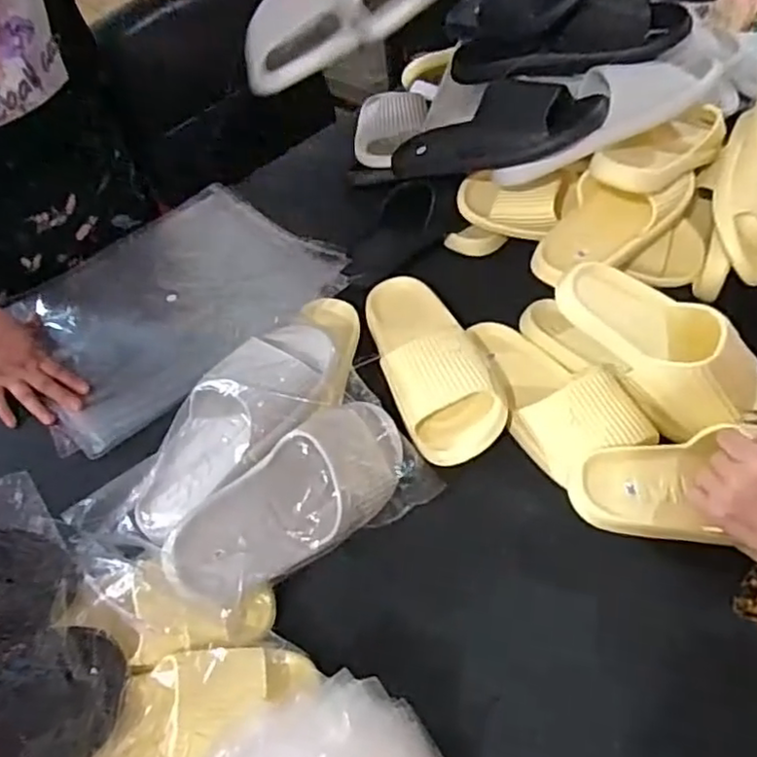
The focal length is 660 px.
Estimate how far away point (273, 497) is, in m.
0.57
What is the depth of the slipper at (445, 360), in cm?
71.9
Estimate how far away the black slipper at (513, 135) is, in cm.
78.8
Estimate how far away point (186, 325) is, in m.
0.81
